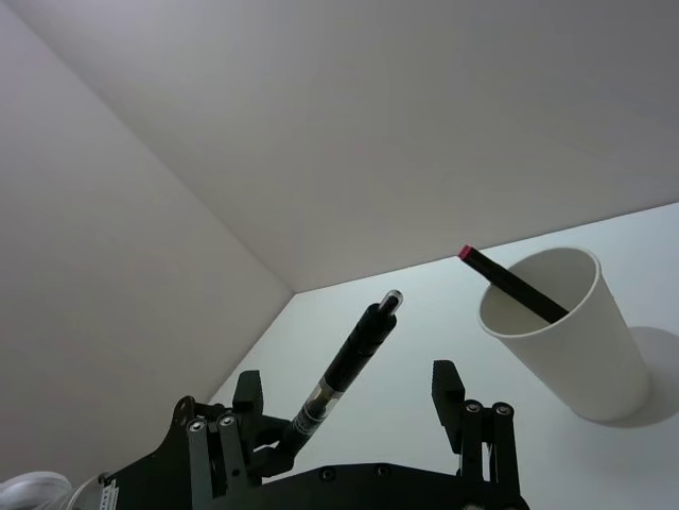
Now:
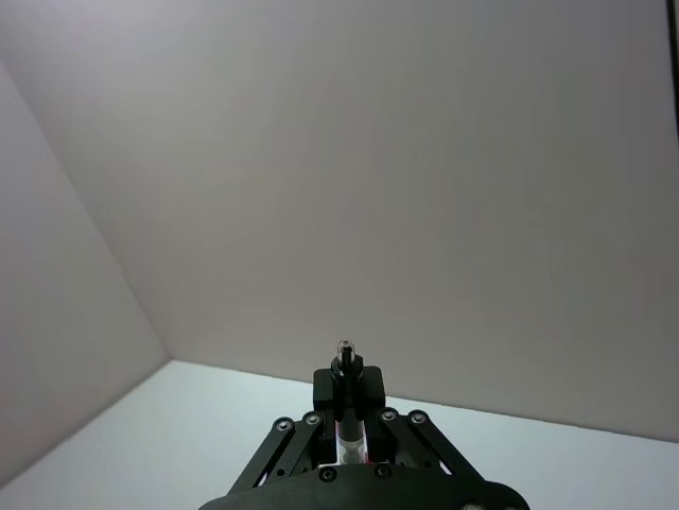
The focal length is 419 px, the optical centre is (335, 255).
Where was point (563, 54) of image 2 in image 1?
out of view
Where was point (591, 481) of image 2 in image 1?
out of view
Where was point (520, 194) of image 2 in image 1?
out of view
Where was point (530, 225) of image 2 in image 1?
out of view
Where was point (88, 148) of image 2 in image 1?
[147, 90]
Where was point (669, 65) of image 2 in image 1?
out of view
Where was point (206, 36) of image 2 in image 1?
out of view
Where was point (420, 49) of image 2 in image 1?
out of view
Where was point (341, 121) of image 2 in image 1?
out of view
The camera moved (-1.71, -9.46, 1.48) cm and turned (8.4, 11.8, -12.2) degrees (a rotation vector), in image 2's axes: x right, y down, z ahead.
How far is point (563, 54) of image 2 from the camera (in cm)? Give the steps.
Same point in image 1: out of view, so can't triangulate
Depth by eye ≈ 30.4 cm
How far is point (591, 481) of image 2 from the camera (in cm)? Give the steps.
Same point in image 1: out of view, so can't triangulate
Depth by eye ≈ 38.6 cm
